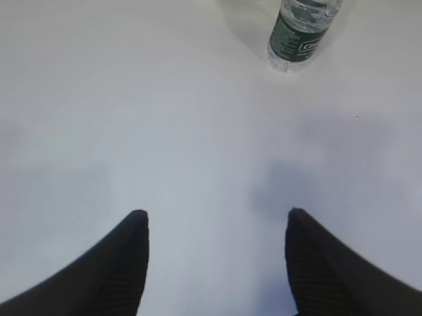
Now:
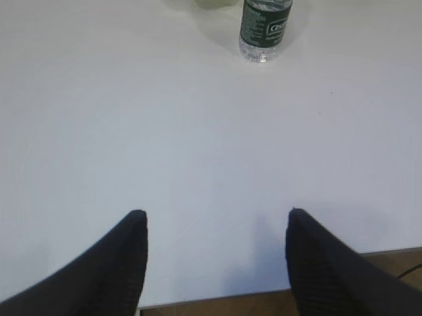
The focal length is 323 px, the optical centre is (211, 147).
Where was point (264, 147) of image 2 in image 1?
[278, 174]
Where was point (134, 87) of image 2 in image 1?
[153, 92]
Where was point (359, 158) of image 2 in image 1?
[372, 195]
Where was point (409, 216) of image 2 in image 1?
[408, 262]
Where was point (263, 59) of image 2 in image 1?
[291, 70]
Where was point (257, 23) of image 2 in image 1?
[290, 40]
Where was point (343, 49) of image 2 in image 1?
[380, 62]
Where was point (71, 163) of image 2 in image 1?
[89, 174]
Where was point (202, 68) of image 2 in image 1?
[225, 74]
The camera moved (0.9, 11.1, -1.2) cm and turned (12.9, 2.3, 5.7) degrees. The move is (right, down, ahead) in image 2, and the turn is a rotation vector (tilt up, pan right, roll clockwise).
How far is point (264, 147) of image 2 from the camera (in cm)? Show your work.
In image 1: (278, 174)
Lens distortion: small
With the camera's turn undone = (278, 174) rotated by (-12.9, -2.3, -5.7) degrees = (273, 243)
Shift in y = 243 − 147 = 96 px
Pixels from centre = 243 − 147 = 96 px
Depth = (focal length × move down − pixels from centre × move ahead) ÷ shift = (323 × 11.1 − 96 × (-1.2)) ÷ 96 = (3585.3 − (-115.2)) ÷ 96 = 3700.5 ÷ 96 = 38.5 cm
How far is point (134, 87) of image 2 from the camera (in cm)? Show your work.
In image 1: (153, 92)
Lens distortion: small
With the camera's turn undone = (153, 92) rotated by (-12.9, -2.3, -5.7) degrees = (139, 172)
Shift in y = 172 − 87 = 85 px
Pixels from centre = 172 − 147 = 25 px
Depth = (focal length × move down − pixels from centre × move ahead) ÷ shift = (323 × 11.1 − 25 × (-1.2)) ÷ 85 = (3585.3 − (-30)) ÷ 85 = 3615.3 ÷ 85 = 42.5 cm
